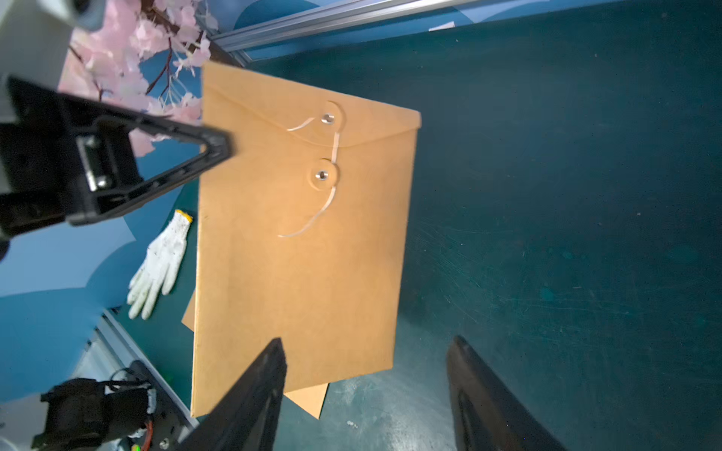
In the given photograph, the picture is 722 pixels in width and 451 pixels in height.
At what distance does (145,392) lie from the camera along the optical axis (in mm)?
442

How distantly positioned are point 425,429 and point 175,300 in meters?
0.532

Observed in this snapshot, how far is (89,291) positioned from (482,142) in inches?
35.37

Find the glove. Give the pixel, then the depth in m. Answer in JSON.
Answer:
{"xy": [160, 265], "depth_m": 0.581}

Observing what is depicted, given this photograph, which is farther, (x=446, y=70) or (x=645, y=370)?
(x=446, y=70)

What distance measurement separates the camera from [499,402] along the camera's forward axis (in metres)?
0.066

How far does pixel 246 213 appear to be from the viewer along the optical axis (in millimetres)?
173

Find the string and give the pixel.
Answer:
(313,218)

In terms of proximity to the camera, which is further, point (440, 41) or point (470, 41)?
point (440, 41)

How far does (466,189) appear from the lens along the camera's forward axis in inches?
13.67

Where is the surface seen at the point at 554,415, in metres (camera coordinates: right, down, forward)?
(0.179, 0.179, 0.236)

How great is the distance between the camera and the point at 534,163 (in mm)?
322

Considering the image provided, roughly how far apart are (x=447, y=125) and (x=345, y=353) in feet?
1.090

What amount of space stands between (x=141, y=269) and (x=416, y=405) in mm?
683

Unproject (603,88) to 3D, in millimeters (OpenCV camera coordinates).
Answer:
(305, -144, 319)

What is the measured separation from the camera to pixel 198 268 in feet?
0.553

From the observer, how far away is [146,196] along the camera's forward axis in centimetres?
15.0

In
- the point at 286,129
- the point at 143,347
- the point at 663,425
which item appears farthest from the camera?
the point at 143,347

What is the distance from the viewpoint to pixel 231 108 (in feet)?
0.534
